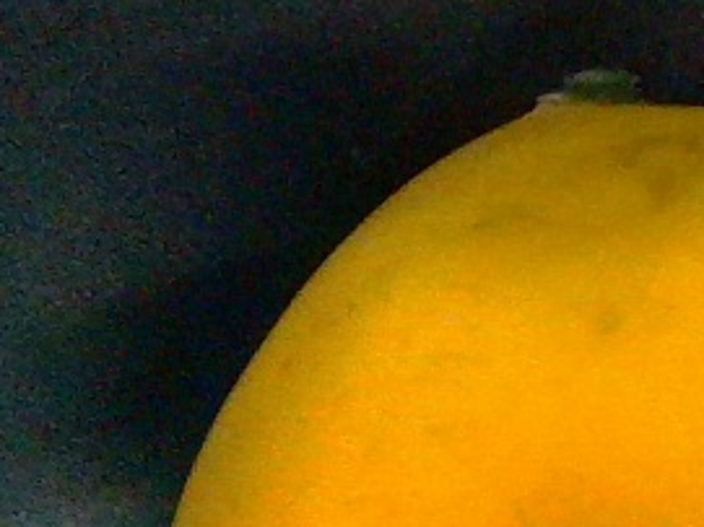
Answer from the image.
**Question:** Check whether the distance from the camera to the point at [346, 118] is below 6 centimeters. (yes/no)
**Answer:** No

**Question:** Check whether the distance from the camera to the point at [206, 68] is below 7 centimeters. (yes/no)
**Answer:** No

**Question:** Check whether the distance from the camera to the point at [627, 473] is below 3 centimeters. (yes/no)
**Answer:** No

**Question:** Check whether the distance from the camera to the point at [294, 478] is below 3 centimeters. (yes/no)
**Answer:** No

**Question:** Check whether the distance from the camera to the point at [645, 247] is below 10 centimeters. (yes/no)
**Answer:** Yes

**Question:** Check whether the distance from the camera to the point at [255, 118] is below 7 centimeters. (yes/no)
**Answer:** No

